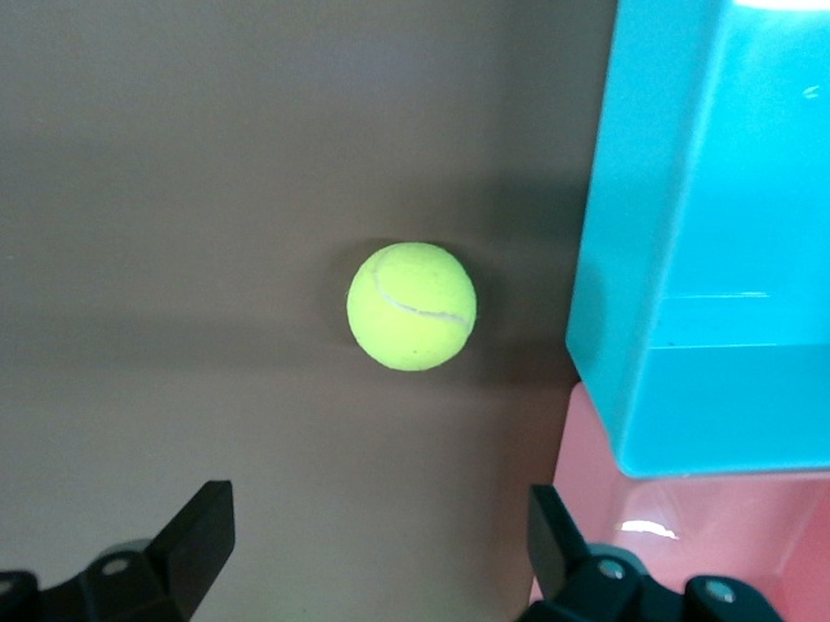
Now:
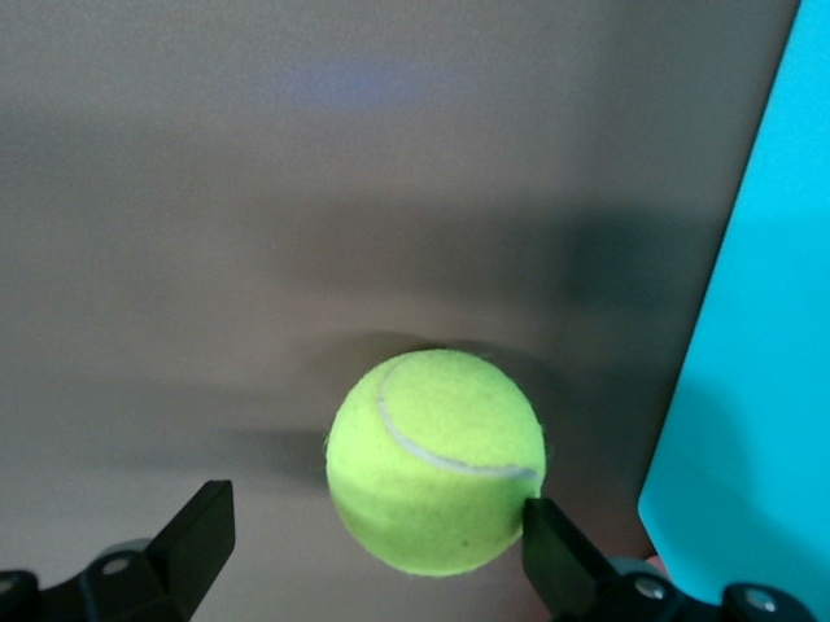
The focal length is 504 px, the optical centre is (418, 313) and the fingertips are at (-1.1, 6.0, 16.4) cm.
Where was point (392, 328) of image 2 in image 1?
[383, 236]
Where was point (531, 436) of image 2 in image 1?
[462, 298]
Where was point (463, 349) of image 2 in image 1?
[429, 243]
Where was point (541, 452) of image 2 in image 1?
[471, 309]
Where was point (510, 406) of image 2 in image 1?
[449, 280]
